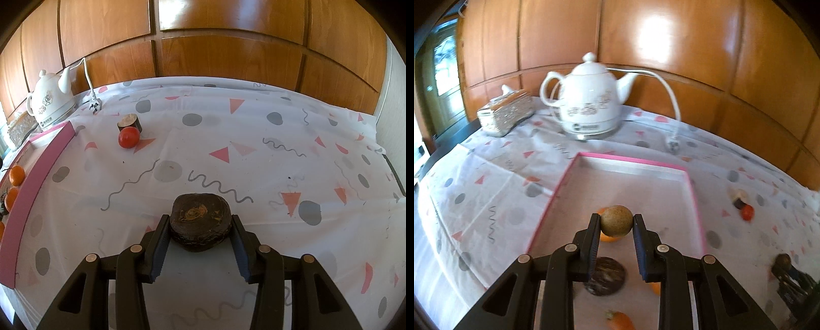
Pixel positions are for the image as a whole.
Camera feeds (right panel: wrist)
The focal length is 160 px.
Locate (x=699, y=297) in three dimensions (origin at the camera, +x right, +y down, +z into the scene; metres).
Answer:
(0.041, 0.058, 0.050)

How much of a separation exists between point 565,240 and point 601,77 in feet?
1.007

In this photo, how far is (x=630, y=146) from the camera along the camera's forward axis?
0.307 m

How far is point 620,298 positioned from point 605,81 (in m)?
0.363

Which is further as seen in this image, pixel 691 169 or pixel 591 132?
pixel 591 132

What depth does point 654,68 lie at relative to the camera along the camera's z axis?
13.50 inches

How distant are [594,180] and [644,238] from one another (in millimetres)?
171

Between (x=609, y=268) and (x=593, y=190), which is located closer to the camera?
(x=609, y=268)

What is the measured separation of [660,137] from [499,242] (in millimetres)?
398

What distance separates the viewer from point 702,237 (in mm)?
154

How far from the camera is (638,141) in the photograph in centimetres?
34.8

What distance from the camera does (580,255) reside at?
0.074 meters

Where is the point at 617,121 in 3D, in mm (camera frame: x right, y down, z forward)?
(5, -137, 371)

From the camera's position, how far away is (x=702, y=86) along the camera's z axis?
0.327 metres

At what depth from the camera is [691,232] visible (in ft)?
0.603

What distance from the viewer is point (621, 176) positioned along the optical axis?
0.848 feet

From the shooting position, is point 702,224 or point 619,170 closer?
point 702,224
